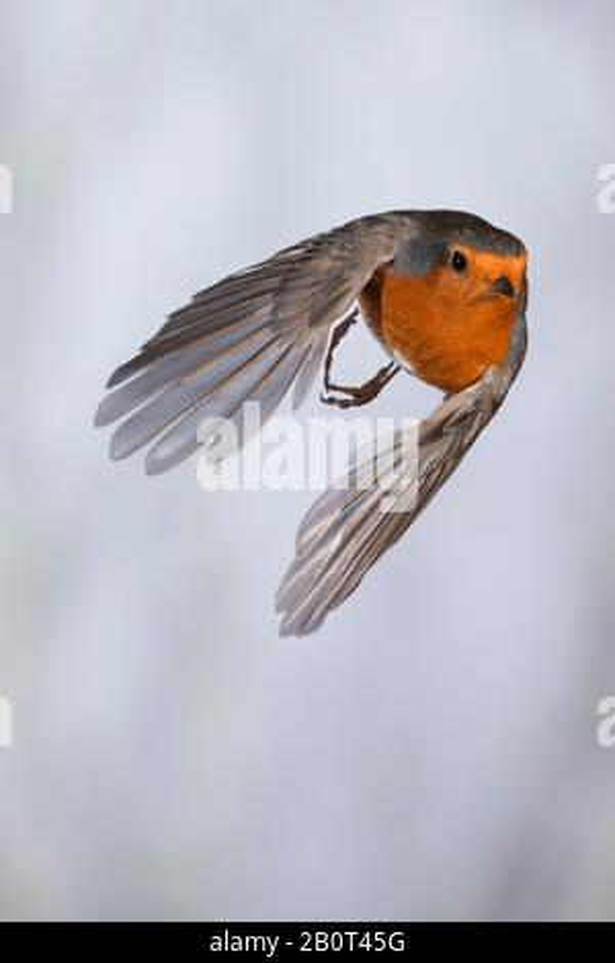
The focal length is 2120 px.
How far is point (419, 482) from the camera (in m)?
0.681
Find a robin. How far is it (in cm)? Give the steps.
Location: (298, 339)
Edges: (154, 474), (523, 257)
Size in pixels = √((523 - 154)² + (474 - 257)²) = 428 px
Physical size ≈ 13.0 cm
Distance from the camera = focal length × physical size / size in pixels = 2120 × 13.0 / 428 = 64.4 cm
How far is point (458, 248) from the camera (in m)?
0.641
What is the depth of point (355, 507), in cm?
66.7
